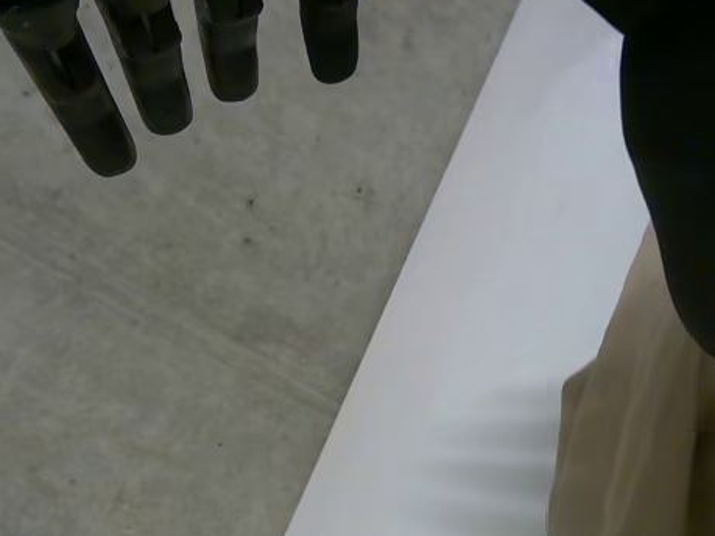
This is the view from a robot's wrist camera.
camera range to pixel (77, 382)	495 mm
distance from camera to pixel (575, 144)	428 mm
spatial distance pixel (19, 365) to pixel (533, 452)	405 mm
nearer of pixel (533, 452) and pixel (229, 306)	Pixel (533, 452)
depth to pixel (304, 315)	590 mm
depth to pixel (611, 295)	302 mm
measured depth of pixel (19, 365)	481 mm
